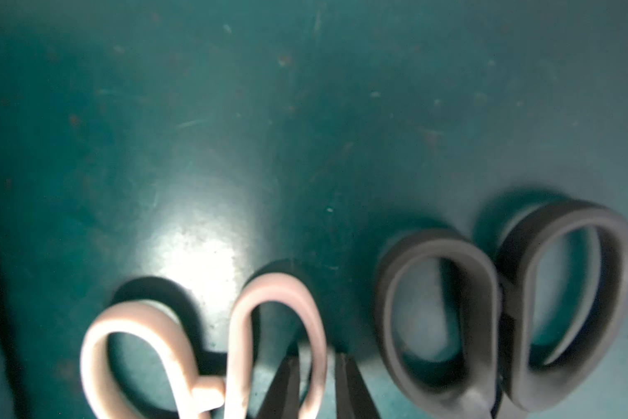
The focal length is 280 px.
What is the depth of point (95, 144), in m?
0.07
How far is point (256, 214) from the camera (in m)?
0.08
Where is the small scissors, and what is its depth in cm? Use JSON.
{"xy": [496, 297], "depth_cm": 7.9}
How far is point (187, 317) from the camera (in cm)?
8.9
